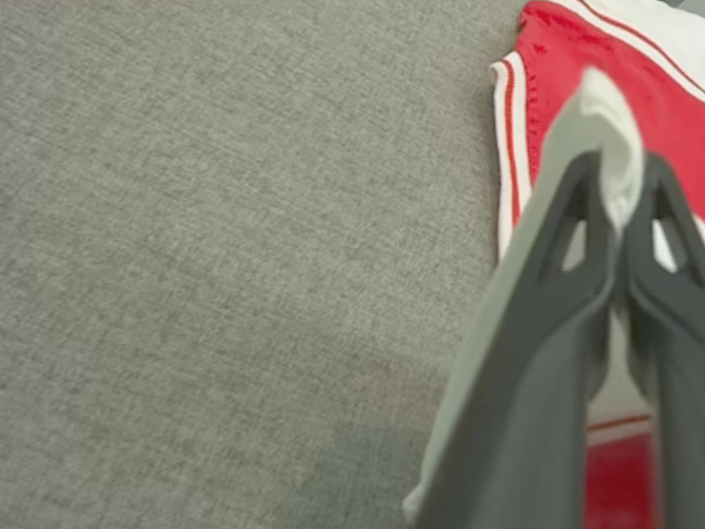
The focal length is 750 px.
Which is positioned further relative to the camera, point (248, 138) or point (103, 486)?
point (248, 138)

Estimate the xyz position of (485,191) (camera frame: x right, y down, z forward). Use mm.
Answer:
(42, -23, 244)

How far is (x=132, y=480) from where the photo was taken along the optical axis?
177 millimetres

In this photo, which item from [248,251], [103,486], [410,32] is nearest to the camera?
[103,486]

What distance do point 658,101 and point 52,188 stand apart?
0.23m

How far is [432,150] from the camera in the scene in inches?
9.61

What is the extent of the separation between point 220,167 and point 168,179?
0.01m

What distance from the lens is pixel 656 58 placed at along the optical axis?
1.018 ft

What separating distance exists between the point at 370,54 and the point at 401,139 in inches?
1.40

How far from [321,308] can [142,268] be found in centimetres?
4.2

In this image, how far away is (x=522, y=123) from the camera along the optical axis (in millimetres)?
253

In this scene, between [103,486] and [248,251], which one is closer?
[103,486]

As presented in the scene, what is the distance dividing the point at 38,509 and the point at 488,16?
22.0cm

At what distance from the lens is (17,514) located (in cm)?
16.9

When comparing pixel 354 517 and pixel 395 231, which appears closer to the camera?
pixel 354 517

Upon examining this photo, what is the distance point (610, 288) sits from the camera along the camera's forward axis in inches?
3.13

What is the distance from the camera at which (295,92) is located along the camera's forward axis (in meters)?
0.24

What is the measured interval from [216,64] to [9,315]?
8.7 centimetres

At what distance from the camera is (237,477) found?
18.3cm

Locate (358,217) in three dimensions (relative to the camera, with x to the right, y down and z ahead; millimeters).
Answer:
(2, -13, 222)

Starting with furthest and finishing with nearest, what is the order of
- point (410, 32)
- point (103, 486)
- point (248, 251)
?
1. point (410, 32)
2. point (248, 251)
3. point (103, 486)

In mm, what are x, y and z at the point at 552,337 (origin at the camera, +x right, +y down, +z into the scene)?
(19, 7, 74)

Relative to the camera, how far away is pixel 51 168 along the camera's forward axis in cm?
20.0
